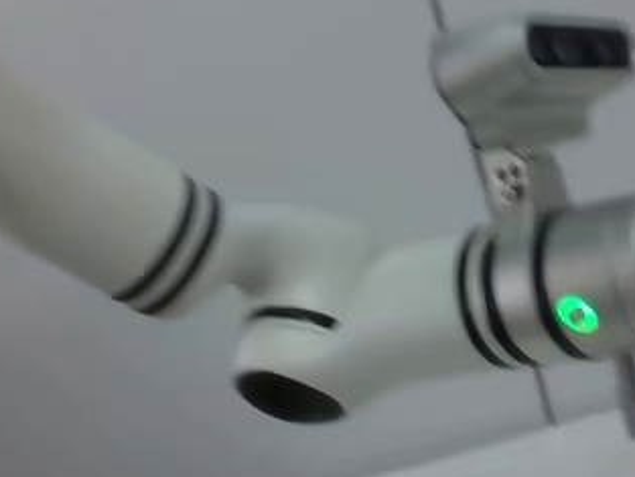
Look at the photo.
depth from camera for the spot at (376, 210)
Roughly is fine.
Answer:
82cm
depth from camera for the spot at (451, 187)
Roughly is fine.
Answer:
82cm
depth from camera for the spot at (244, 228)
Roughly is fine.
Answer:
58cm
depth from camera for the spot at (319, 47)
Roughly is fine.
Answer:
80cm
